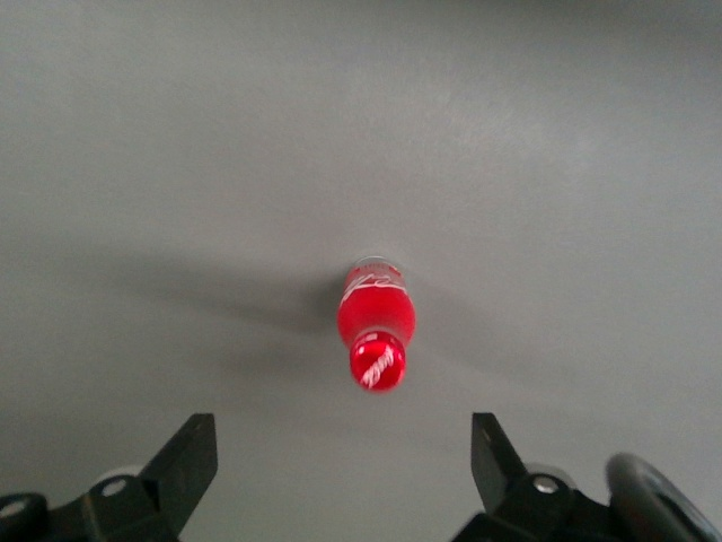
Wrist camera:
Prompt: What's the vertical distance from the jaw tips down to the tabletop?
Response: 23.1 cm

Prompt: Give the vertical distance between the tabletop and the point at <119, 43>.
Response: 0.0 cm

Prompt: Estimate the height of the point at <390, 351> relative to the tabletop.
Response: 18.7 cm

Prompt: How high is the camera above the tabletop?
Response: 37.5 cm

